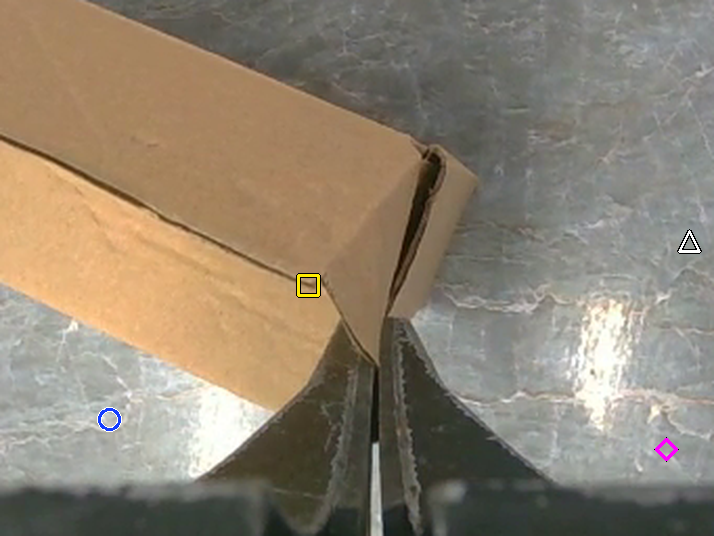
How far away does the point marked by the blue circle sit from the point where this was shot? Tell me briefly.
374 millimeters from the camera.
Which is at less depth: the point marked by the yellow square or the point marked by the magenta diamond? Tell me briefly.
The point marked by the yellow square is nearer.
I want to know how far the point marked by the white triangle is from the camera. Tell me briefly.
It's about 319 millimeters away.
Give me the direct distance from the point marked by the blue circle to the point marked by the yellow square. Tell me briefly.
About 274 millimeters, straight-line.
